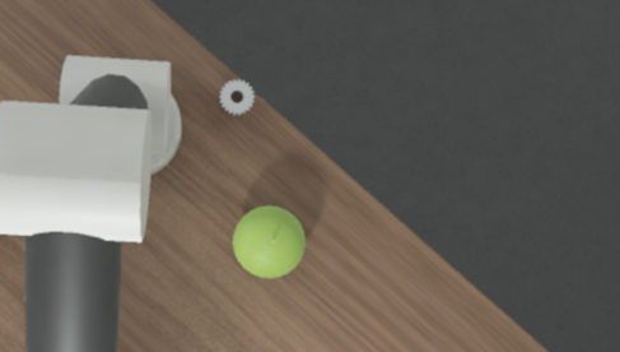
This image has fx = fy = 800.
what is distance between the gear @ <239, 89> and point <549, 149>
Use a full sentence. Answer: As the crow flies, the gear @ <239, 89> to point <549, 149> is 115.3 centimeters.
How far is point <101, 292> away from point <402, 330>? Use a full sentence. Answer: As the crow flies, point <101, 292> to point <402, 330> is 42.0 centimeters.
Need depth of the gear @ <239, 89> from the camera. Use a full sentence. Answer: The photo places the gear @ <239, 89> at a depth of 81.0 centimeters.
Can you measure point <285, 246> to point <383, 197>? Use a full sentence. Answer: Measured in 3D, the distance from point <285, 246> to point <383, 197> is 100.7 centimeters.
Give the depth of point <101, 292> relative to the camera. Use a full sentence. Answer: In camera coordinates, point <101, 292> has a depth of 47.5 centimeters.
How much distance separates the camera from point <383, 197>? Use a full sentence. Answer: From the viewpoint of this photo, point <383, 197> is 174.3 centimeters away.
